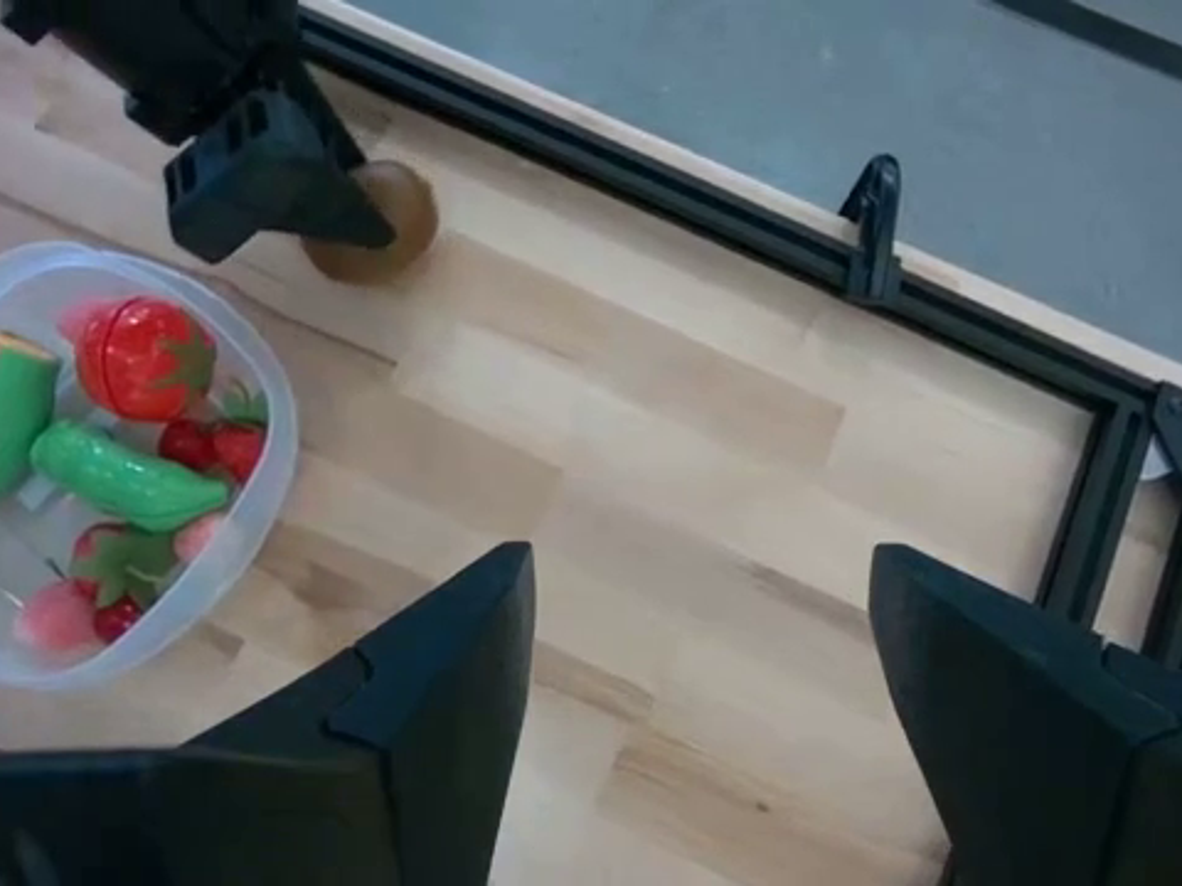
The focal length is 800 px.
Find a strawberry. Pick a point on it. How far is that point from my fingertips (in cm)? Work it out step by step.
Where the fingertips would meet: at (727, 580), depth ≈ 10.9 cm
Strawberry: at (144, 358), depth ≈ 33.1 cm
Ahead = object depth − fingertip depth = 33.1 − 10.9 = 22.2 cm
Right of the fingertips ≈ -22.1 cm
Down from the fingertips ≈ -5.4 cm
Distance = √(ahead² + right² + down²) = √(22.2² + (-22.1)² + (-5.4)²) = 31.8 cm
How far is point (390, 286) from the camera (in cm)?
39.9
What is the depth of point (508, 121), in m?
0.405
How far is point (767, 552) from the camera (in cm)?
37.6
